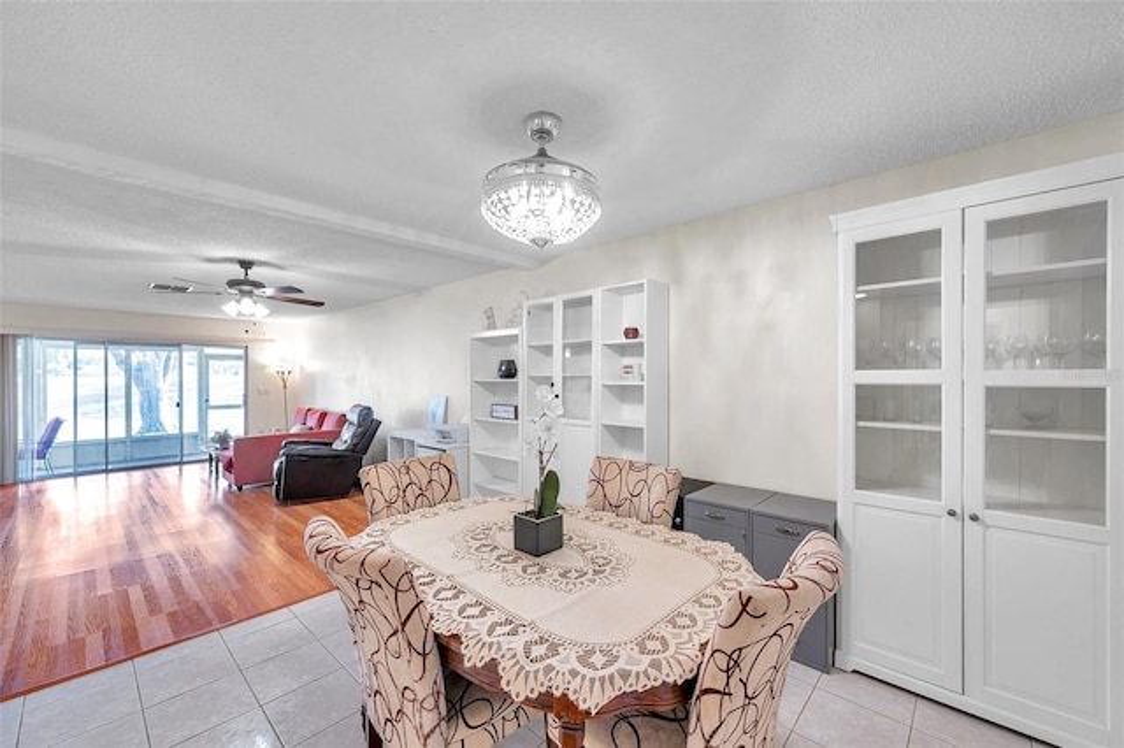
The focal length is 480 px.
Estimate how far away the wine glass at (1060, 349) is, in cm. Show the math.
Edge pixels: (1051, 333), (1051, 368)
Real span ~ 14.0 cm
Span in the image = 368 - 333 = 35 px
Distance = focal length * real span / span in the image = 480 * 14.0 / 35 = 192.0 cm
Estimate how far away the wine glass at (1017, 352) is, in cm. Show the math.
Edge pixels: (1017, 334), (1017, 369)
Real span ~ 14.8 cm
Span in the image = 369 - 334 = 35 px
Distance = focal length * real span / span in the image = 480 * 14.8 / 35 = 203.0 cm
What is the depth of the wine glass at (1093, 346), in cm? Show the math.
Edge pixels: (1093, 330), (1094, 368)
Real span ~ 14.9 cm
Span in the image = sqrt((1094 - 1093)**2 + (368 - 330)**2) = 38 px
Distance = focal length * real span / span in the image = 480 * 14.9 / 38 = 188.2 cm
